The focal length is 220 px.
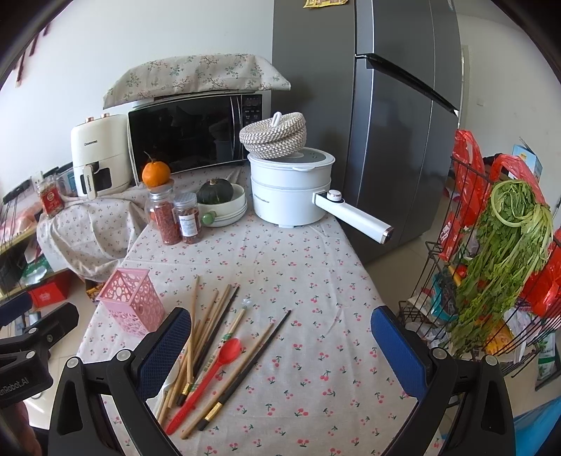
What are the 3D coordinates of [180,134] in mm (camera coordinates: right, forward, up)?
(-320, 557, 352)

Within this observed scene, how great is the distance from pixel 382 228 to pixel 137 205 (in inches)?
28.90

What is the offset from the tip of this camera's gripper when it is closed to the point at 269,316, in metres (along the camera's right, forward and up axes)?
(-0.024, 0.229, -0.083)

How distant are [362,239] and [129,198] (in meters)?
0.849

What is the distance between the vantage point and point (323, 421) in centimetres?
20.7

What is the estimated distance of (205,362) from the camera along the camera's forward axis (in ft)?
0.917

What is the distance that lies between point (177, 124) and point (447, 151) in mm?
1235

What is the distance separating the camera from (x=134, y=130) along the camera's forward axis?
46.4 cm

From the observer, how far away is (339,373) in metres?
0.267

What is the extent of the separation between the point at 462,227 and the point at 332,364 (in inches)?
12.23

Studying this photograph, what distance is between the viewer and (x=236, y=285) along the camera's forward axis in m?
0.418

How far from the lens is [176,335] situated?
90 mm

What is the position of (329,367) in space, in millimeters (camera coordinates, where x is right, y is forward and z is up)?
(69, 276, -177)

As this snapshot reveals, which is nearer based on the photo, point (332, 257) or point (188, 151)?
point (332, 257)

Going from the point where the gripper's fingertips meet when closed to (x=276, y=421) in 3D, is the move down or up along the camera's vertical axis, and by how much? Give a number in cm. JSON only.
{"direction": "down", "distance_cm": 18.5}

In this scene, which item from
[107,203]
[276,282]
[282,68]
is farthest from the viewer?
[282,68]

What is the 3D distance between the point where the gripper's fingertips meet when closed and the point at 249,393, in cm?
20.5

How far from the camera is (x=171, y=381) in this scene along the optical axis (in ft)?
0.763

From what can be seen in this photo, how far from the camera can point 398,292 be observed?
0.797 metres

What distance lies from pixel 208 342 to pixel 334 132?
67.1 cm

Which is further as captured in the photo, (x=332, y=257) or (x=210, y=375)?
(x=332, y=257)

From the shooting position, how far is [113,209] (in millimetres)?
552

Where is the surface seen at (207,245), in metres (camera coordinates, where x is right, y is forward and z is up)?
(-0.185, 0.513, 0.004)

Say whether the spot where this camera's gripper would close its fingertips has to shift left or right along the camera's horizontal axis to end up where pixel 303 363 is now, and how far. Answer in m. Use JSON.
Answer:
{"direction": "right", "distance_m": 0.031}

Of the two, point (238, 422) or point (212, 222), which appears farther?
point (212, 222)

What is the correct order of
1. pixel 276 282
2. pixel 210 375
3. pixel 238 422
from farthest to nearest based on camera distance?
1. pixel 276 282
2. pixel 210 375
3. pixel 238 422

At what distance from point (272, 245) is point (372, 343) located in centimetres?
32.1
